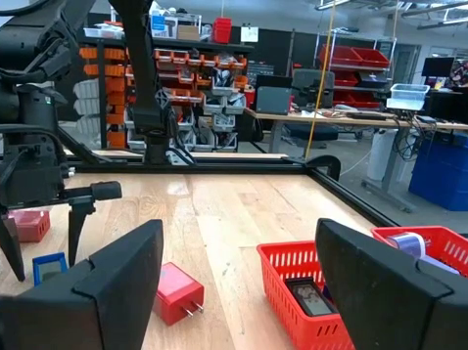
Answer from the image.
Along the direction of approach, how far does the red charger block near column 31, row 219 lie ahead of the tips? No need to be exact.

11 in

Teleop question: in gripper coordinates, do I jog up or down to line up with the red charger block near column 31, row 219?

down

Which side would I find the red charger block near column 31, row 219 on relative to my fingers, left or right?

left

